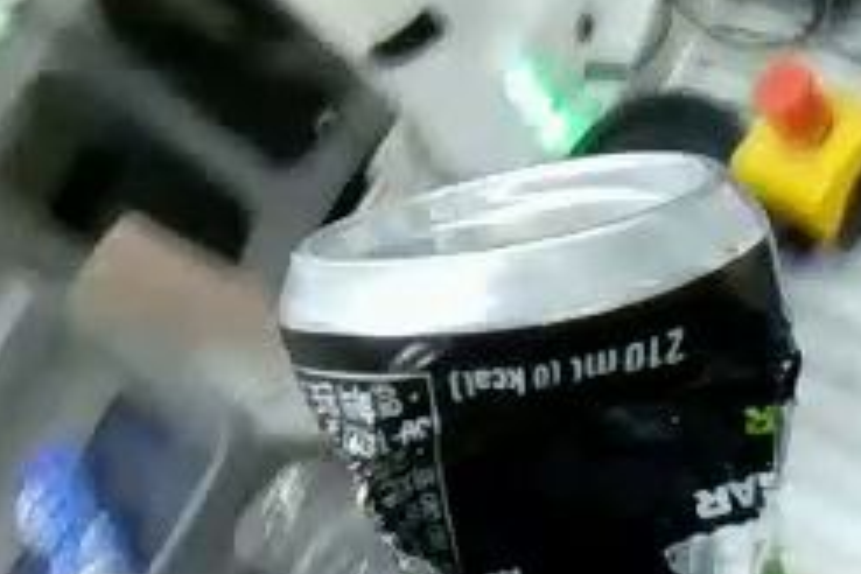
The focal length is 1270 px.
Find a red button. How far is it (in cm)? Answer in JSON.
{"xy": [789, 99], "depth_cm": 70.7}
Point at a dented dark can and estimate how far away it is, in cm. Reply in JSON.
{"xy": [547, 362], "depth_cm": 11.2}
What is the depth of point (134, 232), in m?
0.951
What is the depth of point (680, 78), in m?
0.861
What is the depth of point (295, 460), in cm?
65.1
